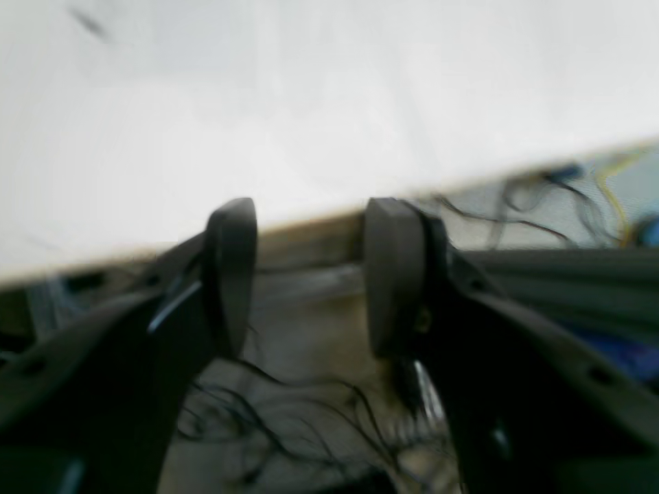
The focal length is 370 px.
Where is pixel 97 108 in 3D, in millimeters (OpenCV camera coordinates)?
(-93, -56, 146)

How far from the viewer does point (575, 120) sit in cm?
16.5

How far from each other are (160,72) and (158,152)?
0.033 metres

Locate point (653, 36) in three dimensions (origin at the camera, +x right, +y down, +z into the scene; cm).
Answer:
(14.5, -9.4, 17.0)

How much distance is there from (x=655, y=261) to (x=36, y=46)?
0.369m

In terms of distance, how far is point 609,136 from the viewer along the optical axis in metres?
0.167

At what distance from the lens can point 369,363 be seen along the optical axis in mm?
901

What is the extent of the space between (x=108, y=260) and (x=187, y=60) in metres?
0.087

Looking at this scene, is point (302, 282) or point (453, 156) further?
point (302, 282)

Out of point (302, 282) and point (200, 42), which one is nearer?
point (200, 42)

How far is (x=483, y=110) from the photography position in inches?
6.27

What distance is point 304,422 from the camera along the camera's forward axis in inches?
35.14

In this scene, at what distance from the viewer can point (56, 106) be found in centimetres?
14.5

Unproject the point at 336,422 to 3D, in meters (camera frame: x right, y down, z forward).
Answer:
(0.016, 0.425, 0.897)

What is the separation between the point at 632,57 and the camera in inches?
6.64

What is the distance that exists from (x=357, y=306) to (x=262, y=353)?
254 mm

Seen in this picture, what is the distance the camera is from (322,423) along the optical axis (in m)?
0.895

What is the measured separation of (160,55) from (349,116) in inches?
3.15

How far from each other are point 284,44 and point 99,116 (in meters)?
0.080

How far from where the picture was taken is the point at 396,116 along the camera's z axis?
15.6 cm

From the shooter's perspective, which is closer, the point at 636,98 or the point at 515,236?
the point at 636,98
